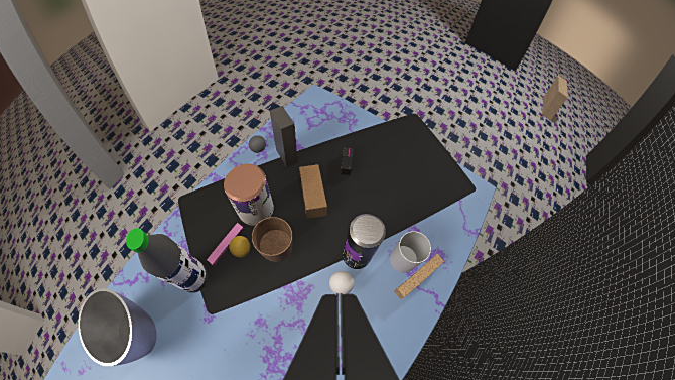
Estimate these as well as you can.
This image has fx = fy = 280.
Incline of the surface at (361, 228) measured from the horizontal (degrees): 0 degrees
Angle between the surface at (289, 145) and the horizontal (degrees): 89 degrees
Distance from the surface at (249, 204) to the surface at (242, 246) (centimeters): 8.2cm
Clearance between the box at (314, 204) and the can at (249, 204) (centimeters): 6.2cm
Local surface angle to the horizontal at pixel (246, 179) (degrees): 0 degrees
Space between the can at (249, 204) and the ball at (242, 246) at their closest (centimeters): 3.1cm
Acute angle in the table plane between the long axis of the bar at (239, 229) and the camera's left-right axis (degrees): 57 degrees
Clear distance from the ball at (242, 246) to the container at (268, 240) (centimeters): 1.3cm
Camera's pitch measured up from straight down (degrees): 30 degrees
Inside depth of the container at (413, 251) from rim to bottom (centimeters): 7.0cm
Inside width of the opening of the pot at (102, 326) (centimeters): 12.2cm
